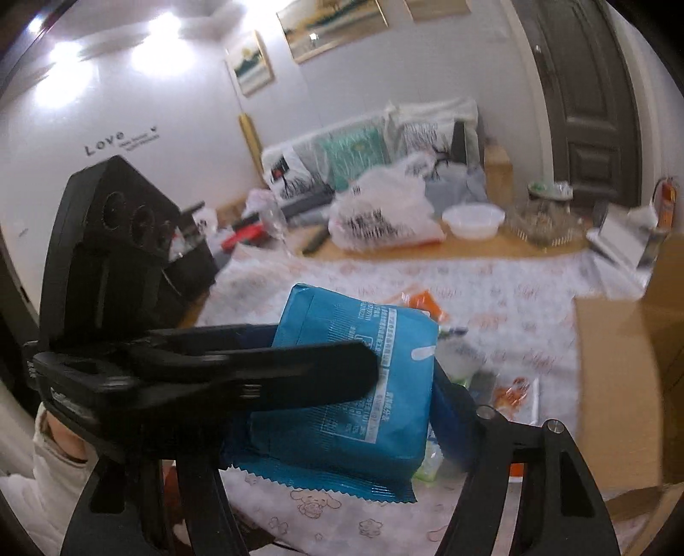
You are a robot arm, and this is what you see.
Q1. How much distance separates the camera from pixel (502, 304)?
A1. around 32.6cm

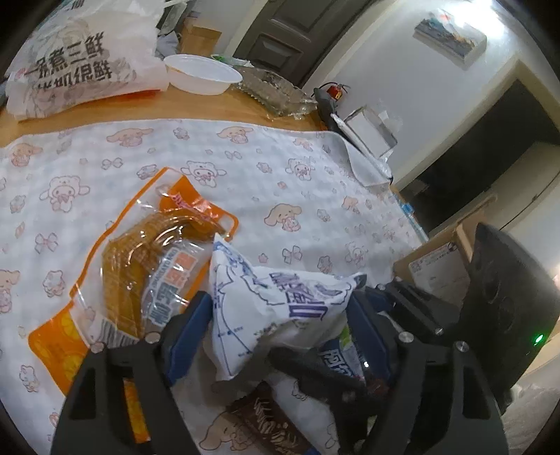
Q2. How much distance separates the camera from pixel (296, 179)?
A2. around 26.1cm

